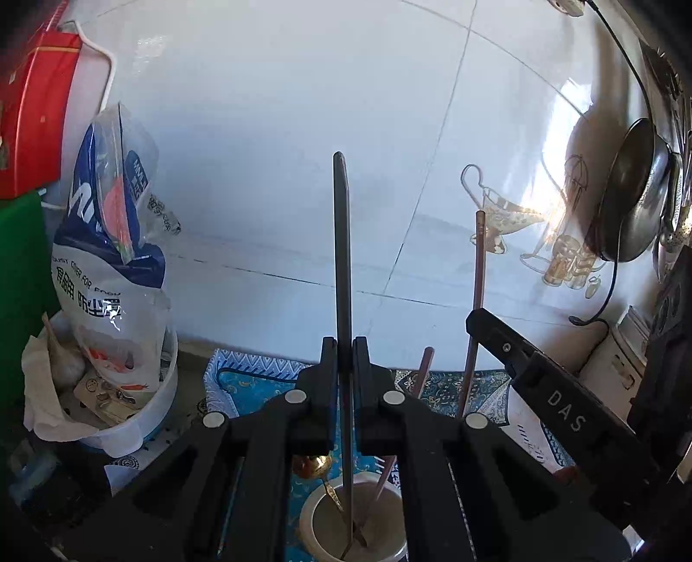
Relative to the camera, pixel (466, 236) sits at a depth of 25.4 centimeters.
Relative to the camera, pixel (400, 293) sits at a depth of 28.4 centimeters.
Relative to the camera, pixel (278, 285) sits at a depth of 26.7 centimeters.
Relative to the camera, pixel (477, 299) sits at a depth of 16.2 centimeters.
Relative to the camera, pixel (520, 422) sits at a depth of 35.8 centimeters.
